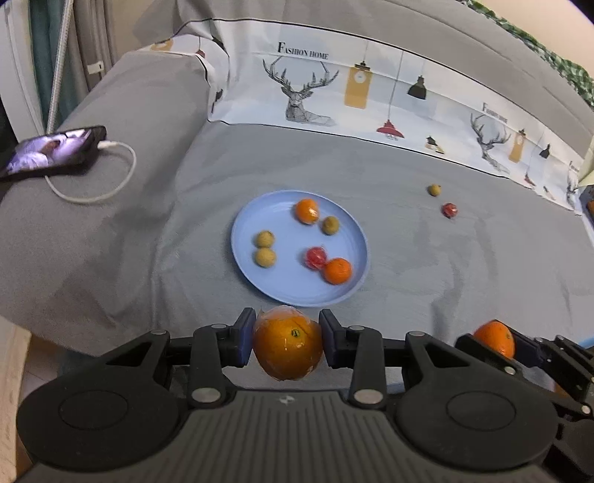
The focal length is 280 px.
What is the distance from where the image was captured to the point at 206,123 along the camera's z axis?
555mm

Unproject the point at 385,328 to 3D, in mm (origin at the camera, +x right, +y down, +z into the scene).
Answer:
(132, 111, 353)

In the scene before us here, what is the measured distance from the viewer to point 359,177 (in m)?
0.529

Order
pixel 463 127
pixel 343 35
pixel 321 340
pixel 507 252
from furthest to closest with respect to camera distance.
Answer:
1. pixel 463 127
2. pixel 343 35
3. pixel 507 252
4. pixel 321 340

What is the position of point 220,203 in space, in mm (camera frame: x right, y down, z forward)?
(-110, -72, 432)

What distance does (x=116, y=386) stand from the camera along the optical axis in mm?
55

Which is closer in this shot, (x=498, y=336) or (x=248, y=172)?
(x=498, y=336)

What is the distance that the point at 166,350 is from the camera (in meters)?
0.085

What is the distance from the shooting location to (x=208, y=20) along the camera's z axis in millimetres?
489

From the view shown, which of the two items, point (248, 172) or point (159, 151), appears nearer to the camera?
point (159, 151)

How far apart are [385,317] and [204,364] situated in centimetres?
33.7

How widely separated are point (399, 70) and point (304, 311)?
652 millimetres

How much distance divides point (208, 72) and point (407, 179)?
0.482 m

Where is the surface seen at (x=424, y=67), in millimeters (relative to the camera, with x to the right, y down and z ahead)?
(364, -484, 559)

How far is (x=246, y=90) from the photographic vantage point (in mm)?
610

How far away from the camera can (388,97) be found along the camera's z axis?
631mm

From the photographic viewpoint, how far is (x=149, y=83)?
34.7cm

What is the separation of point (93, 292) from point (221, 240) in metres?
0.207

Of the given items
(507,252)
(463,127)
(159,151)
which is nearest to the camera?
(159,151)

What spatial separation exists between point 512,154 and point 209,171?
95.9cm

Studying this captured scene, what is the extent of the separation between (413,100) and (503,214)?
39.3cm

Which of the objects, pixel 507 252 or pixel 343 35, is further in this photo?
pixel 343 35

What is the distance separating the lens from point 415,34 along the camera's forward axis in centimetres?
50.0
